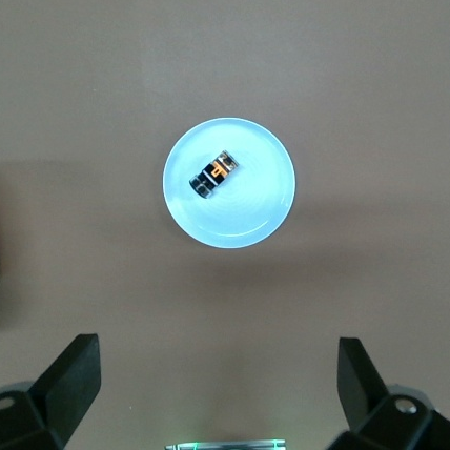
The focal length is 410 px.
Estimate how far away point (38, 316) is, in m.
0.622
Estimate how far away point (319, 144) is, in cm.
57.6
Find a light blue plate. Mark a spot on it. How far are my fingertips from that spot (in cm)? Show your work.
Where the fingertips would meet: at (222, 347), depth ≈ 16.4 cm
Light blue plate: at (248, 207), depth ≈ 58.9 cm
Forward = object depth - fingertip depth = 58.9 - 16.4 = 42.5 cm
Right of the fingertips ≈ 0.9 cm
Down from the fingertips ≈ -4.8 cm
Total distance = √(forward² + right² + down²) = √(42.5² + 0.9² + (-4.8)²) = 42.8 cm
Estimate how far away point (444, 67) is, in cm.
55.7
